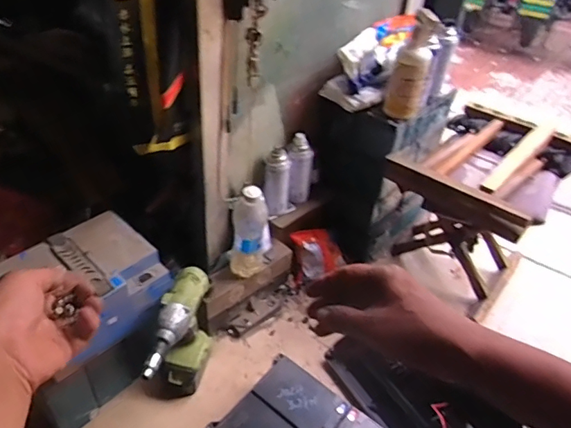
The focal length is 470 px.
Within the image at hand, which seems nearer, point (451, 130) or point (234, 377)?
point (234, 377)

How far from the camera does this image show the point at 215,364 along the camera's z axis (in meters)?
0.96

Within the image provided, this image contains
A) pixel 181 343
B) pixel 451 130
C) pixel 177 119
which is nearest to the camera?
pixel 177 119

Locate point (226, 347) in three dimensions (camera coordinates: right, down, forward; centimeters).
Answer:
(-12.5, 28.5, 99.9)

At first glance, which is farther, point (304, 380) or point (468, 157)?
point (468, 157)

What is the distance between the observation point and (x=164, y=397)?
0.88 meters

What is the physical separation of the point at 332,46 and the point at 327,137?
0.21 metres

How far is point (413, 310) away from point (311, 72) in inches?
29.98

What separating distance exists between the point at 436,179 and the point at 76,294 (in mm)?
758

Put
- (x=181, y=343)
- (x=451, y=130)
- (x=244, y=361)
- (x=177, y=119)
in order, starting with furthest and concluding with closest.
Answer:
(x=451, y=130), (x=244, y=361), (x=181, y=343), (x=177, y=119)

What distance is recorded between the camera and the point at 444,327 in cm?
38.3

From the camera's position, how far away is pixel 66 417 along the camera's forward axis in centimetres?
78.6

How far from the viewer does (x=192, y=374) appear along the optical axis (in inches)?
35.19

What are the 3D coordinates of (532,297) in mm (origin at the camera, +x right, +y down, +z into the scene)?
(636, 216, 1255)

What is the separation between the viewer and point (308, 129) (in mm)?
1089

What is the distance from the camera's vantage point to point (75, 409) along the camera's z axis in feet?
2.63

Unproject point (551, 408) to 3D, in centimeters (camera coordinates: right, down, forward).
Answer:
(19.8, 14.6, 36.3)

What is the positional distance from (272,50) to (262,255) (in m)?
0.42

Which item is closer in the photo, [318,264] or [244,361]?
[244,361]

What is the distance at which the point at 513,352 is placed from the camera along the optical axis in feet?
1.22

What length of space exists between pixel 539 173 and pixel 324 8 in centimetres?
59.3

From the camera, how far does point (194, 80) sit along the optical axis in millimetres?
768

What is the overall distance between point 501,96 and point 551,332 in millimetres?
1744
